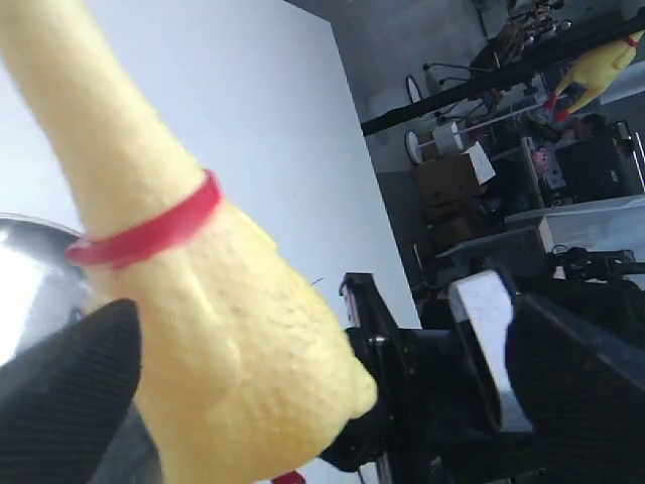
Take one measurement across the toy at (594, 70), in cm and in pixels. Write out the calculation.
Physical size ~ 8.9 cm
Opposite edges: (581, 56), (609, 85)
Size in pixels = sqrt((609 - 581)**2 + (85 - 56)**2) = 40 px
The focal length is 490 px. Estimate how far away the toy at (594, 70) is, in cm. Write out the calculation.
Distance = focal length * physical size / size in pixels = 490 * 8.9 / 40 = 109.0 cm
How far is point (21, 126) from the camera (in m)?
0.342
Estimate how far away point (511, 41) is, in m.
4.335
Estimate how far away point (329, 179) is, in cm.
71.6
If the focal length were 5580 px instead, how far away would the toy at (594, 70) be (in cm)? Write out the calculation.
Distance = focal length * physical size / size in pixels = 5580 * 8.9 / 40 = 1241.5 cm
